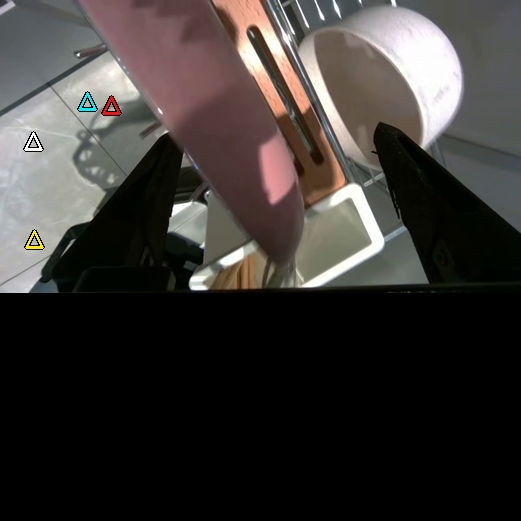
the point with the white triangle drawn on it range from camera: 70.4 cm.
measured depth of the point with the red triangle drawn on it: 69.0 cm.
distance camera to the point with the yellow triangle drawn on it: 78.6 cm.
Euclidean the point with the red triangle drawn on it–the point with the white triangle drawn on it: 23.9 cm.
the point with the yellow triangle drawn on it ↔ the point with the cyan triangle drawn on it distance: 46.7 cm.
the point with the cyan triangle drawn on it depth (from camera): 68.3 cm.
